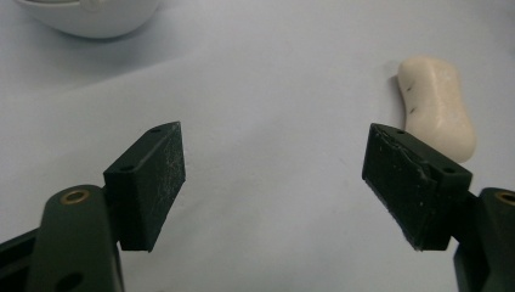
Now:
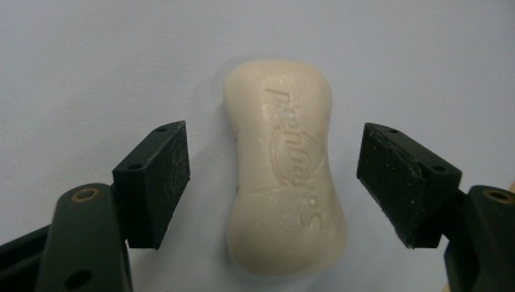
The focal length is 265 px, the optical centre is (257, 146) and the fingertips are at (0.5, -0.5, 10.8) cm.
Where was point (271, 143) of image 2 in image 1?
[437, 87]
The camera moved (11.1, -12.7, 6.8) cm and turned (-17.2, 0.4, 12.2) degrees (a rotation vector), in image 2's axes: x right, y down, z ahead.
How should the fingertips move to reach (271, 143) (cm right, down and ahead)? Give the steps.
In image 1: (437, 87)
Lens distortion: small
With the camera's turn undone = (437, 87) rotated by (17.2, -0.4, -12.2) degrees = (433, -49)
Disparity in y = -49 - 143 = -192 px
Pixels from centre = -49 - 146 = -195 px
Depth = (focal length × move down - pixels from centre × move ahead) / disparity = (265 × (-12.7) - (-195) × 6.8) / (-192) = (-3365.5 - (-1326)) / (-192) = -2039.5 / (-192) = 10.6 cm
Right of the camera = (x - centre x) × depth / focal length = (271 - 257) × 10.6 / 265 = 0.6 cm
Down from the camera = (y - centre y) × depth / focal length = (143 - 146) × 10.6 / 265 = -0.1 cm
From the fingertips = (right, down, depth) - fingertips = (0.6, -0.1, 10.6) - (0.5, -0.5, 10.8) = (0.1, 0.4, -0.2) cm
Is that point where the fingertips would close? yes
